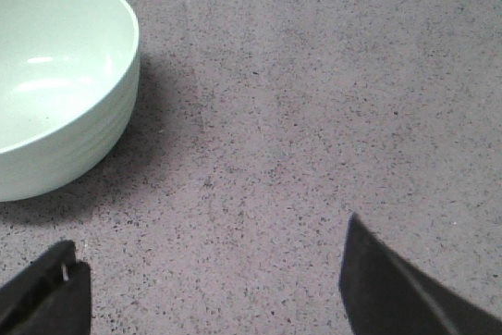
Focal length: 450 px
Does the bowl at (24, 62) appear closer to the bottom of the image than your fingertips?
no

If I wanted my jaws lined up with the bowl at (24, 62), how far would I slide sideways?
left 16.2 cm

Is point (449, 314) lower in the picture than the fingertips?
yes

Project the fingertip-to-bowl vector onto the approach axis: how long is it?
approx. 30.2 cm

